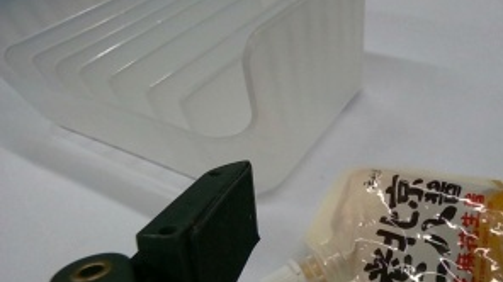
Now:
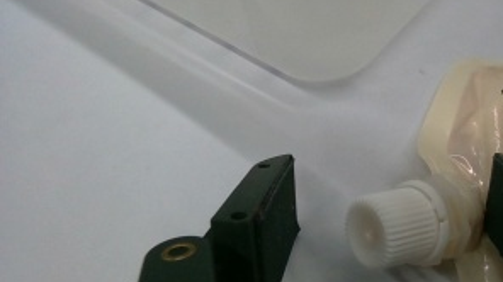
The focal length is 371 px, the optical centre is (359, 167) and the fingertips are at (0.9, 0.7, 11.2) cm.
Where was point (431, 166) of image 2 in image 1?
[308, 245]
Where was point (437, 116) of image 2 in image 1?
[326, 205]
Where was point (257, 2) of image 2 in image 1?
[211, 148]
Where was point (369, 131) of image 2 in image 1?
[287, 221]
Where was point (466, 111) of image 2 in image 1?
[343, 199]
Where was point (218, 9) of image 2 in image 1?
[186, 156]
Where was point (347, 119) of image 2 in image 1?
[273, 215]
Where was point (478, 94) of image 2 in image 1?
[351, 187]
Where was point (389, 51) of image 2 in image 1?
[300, 167]
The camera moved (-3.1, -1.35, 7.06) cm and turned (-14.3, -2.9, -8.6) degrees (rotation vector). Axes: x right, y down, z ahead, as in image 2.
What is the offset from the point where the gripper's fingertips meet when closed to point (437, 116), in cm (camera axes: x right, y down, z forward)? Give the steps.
Same point in image 1: (326, 205)
Lens distortion: small
With the camera's turn undone = (326, 205) rotated by (14.3, 2.9, 8.6) degrees = (346, 108)
Disparity in x = 346 - 437 = -91 px
Pixels from centre = 346 - 359 = -13 px
Depth = (focal length * move right - pixels from centre * move ahead) / disparity = (371 * (-3.1) - (-13) * 7.06) / (-91) = (-1150.1 - (-91.78)) / (-91) = -1058.32 / (-91) = 11.6 cm
Right of the camera = (x - centre x) * depth / focal length = (437 - 359) * 11.6 / 371 = 2.4 cm
Down from the camera = (y - centre y) * depth / focal length = (116 - 167) * 11.6 / 371 = -1.6 cm
Offset = (right, down, depth) - fingertips = (2.4, -1.6, 11.6) - (0.9, 0.7, 11.2) = (1.5, -2.3, 0.4) cm
If I closed now, would that point be between the fingertips? no
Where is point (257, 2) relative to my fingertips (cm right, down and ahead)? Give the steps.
Same point in image 1: (211, 148)
Lens distortion: small
With the camera's turn undone = (211, 148) rotated by (14.3, 2.9, 8.6) degrees = (237, 32)
Disparity in y = 32 - 2 = 30 px
Pixels from centre = 32 - 167 = -135 px
Depth = (focal length * move down - pixels from centre * move ahead) / disparity = (371 * (-1.35) - (-135) * 7.06) / 30 = (-500.85 - (-953.1)) / 30 = 452.25 / 30 = 15.1 cm
Right of the camera = (x - centre x) * depth / focal length = (257 - 359) * 15.1 / 371 = -4.2 cm
Down from the camera = (y - centre y) * depth / focal length = (2 - 167) * 15.1 / 371 = -6.7 cm
Offset = (right, down, depth) - fingertips = (-4.2, -6.7, 15.1) - (0.9, 0.7, 11.2) = (-5.1, -7.4, 3.9) cm
If I closed now, would that point be between the fingertips? no
